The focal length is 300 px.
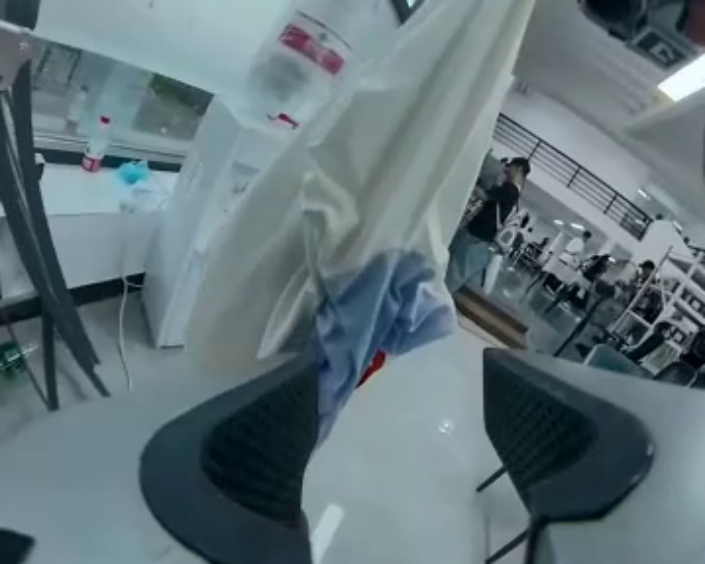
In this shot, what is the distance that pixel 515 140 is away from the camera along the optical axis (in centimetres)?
658.5

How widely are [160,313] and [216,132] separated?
63.7 centimetres

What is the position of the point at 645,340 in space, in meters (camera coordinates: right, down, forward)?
(2.867, 0.778, 2.183)

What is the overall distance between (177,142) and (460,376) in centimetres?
213.8

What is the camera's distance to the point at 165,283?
0.94m

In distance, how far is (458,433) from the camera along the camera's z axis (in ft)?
4.93

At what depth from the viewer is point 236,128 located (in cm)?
67.3

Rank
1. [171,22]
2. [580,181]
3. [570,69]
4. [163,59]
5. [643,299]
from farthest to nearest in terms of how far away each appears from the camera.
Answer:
[580,181], [643,299], [570,69], [163,59], [171,22]

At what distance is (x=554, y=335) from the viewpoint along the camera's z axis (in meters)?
3.26

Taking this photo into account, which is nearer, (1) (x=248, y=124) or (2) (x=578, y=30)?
(1) (x=248, y=124)

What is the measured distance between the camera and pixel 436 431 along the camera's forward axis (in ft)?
4.80

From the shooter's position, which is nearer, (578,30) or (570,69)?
(578,30)

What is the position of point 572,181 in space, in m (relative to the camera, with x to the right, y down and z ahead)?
(5.570, -2.351, 5.940)

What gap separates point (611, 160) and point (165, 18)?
28.954 feet

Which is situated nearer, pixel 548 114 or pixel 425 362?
pixel 425 362

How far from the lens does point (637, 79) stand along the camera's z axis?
1535 mm

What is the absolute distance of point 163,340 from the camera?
3.313 ft

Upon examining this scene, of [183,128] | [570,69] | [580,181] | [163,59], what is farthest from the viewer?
[580,181]

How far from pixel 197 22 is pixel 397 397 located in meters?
1.92

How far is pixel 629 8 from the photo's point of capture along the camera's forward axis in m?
0.12

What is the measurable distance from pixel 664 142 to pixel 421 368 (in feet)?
11.51

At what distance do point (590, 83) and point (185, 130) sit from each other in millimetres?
3839

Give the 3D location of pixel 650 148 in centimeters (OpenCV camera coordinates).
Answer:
(341.6, -137.0, 212.5)
